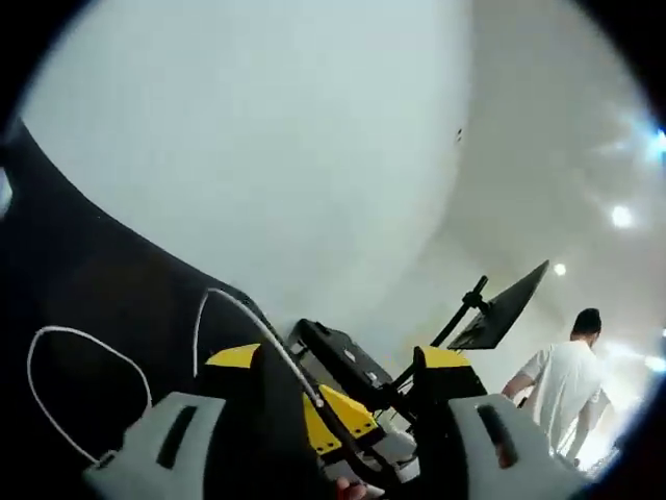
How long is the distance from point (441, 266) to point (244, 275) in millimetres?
2230

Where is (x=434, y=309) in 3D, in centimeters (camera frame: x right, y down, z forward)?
(107.5, 66.3, 220.8)

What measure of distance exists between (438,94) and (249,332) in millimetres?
1249

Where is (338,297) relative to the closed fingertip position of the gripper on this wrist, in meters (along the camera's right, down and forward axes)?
(0.011, 0.251, 1.257)

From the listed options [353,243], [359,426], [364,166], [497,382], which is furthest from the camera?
[497,382]

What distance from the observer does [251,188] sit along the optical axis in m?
0.502

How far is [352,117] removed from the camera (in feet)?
1.903

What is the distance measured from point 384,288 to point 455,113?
163.0 centimetres

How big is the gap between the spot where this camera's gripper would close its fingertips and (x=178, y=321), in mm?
306

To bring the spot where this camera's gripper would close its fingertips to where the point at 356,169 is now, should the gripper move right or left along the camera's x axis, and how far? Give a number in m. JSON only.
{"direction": "right", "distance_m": 0.071}

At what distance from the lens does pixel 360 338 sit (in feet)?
7.587

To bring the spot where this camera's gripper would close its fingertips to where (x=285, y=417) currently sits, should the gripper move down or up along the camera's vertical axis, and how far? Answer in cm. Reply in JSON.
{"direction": "down", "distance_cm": 24.0}

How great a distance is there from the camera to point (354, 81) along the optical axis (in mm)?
489

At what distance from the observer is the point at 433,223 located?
2016mm

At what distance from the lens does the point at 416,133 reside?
0.885 metres

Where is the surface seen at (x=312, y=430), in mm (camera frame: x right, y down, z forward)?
(-19, 138, 125)

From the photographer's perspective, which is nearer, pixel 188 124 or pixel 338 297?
pixel 188 124

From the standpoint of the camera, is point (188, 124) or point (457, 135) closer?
point (188, 124)

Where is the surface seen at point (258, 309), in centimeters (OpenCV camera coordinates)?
(-26.3, 19.9, 68.1)

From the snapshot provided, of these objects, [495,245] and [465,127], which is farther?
[495,245]

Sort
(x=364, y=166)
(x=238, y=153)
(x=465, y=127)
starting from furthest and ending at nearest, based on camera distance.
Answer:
(x=465, y=127) > (x=364, y=166) > (x=238, y=153)

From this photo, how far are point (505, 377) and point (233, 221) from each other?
279.6cm

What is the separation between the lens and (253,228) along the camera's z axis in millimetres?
588

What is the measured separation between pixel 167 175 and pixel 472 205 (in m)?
2.350

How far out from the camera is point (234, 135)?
384mm

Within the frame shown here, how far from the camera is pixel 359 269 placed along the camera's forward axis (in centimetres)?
133.7

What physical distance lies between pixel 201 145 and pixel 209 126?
0.042 m
